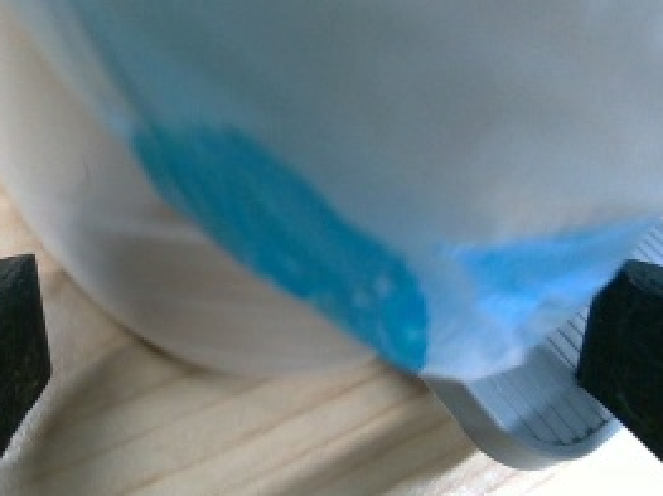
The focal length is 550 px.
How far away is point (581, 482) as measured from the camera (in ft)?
0.399

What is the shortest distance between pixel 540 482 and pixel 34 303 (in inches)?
4.08

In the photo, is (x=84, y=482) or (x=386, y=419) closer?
(x=84, y=482)

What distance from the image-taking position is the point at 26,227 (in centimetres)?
11.1

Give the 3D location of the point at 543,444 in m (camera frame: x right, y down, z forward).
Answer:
(0.032, 0.030, 0.088)

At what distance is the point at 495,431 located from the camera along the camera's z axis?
8.9cm

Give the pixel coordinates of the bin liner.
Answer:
(477, 94)

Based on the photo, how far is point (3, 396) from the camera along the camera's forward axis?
0.224 feet

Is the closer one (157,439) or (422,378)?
(157,439)

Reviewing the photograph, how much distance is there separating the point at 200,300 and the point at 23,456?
0.138ft

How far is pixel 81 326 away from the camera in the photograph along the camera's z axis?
0.105m

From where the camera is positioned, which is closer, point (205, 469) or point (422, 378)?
point (205, 469)

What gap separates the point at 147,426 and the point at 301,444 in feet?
0.098

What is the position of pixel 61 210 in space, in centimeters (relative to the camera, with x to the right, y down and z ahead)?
(-5.7, -0.8, 10.9)

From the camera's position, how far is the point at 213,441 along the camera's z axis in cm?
10.2

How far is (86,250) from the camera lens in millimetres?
106

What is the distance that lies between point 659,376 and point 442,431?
0.049 metres

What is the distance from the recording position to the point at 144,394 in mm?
102
